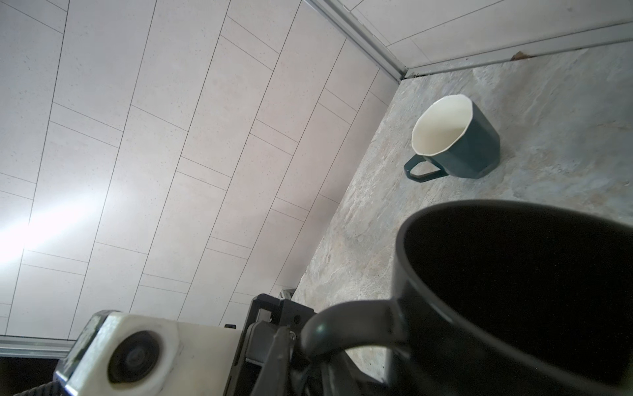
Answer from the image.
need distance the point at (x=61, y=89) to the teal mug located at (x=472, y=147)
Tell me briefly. Roughly 746 mm in a straight line.
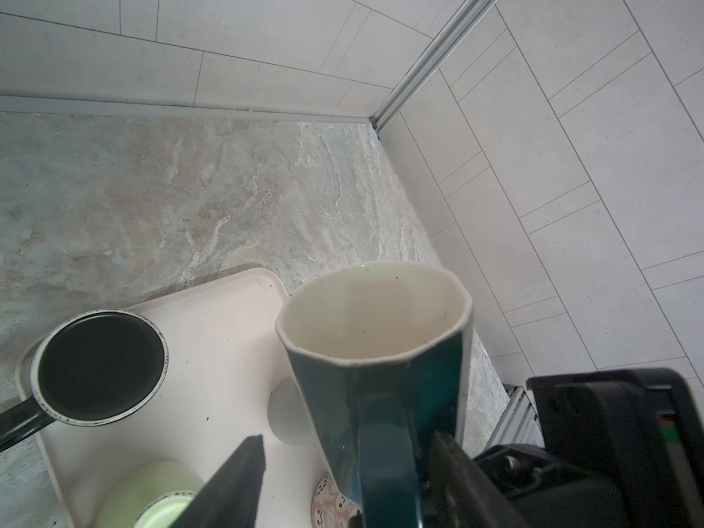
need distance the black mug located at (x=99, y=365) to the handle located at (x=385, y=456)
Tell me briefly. Roughly 239 mm in a straight line.
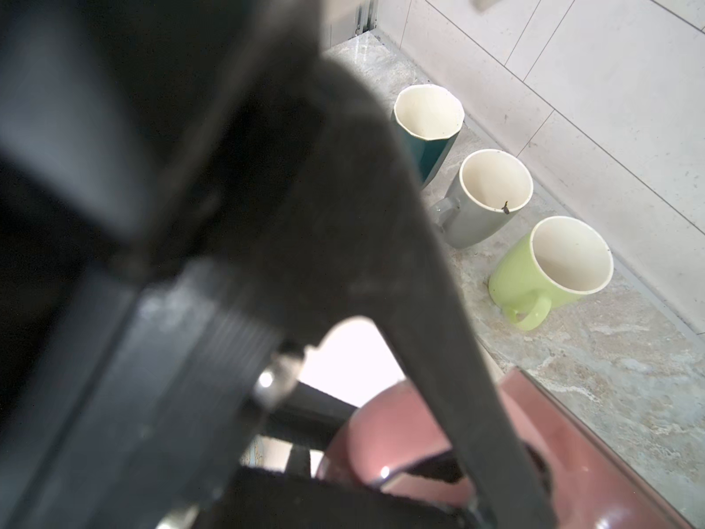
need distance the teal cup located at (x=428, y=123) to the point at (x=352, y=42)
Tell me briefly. Roughly 299 mm in a straight line.
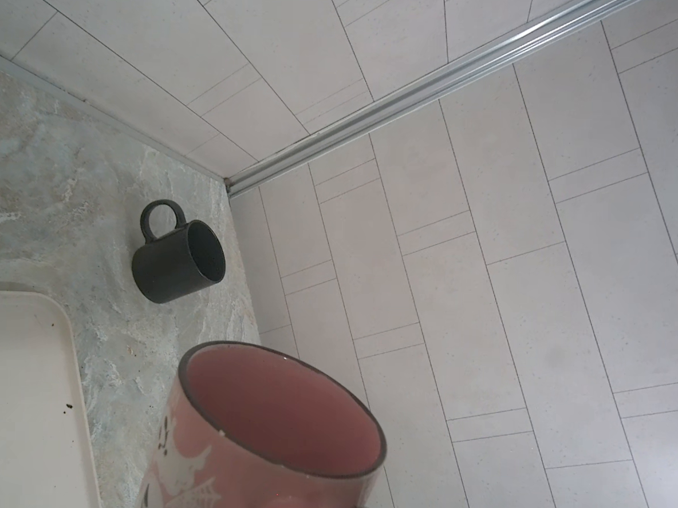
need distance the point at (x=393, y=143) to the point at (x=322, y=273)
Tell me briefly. Roughly 272 mm in a straight line.
